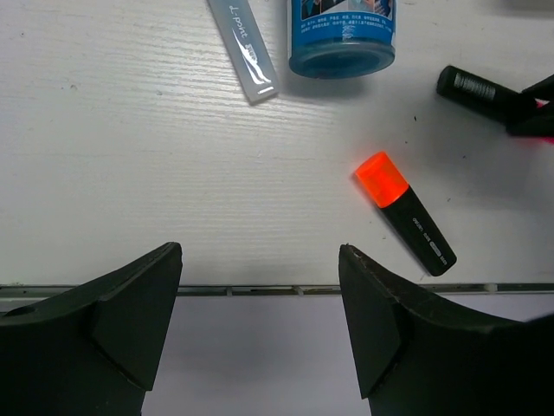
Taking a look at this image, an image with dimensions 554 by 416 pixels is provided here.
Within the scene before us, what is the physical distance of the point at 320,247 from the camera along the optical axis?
0.835ft

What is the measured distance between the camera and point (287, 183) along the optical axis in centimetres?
24.5

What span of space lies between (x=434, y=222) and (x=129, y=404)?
231 millimetres

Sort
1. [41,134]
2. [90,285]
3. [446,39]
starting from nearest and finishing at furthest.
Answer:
[90,285]
[41,134]
[446,39]

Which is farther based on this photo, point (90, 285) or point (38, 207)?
point (38, 207)

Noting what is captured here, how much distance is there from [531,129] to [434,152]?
0.216 ft

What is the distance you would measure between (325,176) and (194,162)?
9.4 cm

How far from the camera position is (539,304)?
0.284 meters

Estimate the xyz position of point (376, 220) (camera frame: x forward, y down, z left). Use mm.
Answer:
(258, 7, -80)

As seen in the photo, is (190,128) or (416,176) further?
(416,176)

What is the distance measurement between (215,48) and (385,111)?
129 millimetres

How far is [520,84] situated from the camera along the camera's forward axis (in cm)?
26.2

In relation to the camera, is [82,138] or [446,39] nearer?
[82,138]

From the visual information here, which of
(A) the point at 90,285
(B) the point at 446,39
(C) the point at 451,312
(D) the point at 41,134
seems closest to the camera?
(C) the point at 451,312

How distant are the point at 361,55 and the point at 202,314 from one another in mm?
198

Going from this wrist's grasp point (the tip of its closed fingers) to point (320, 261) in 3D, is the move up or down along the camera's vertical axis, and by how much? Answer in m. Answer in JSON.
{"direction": "down", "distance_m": 0.021}

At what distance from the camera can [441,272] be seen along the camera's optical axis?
0.850ft

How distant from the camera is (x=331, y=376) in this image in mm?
265

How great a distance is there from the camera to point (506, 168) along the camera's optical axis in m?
0.268

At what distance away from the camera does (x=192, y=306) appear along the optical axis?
243 millimetres

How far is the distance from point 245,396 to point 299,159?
0.600ft

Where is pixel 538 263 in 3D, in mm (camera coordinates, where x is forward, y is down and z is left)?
(282, 43, -226)

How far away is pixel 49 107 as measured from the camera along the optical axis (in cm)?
21.8

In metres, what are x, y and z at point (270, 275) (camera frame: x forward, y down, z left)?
(0.252, 0.047, 0.000)

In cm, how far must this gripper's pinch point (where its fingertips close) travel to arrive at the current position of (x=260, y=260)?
10.2

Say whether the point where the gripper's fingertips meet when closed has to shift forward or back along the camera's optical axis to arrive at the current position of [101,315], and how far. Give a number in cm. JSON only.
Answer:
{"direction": "back", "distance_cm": 6.8}

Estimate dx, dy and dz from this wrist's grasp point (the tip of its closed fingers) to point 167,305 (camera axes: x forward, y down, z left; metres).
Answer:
(-0.017, 0.020, 0.035)
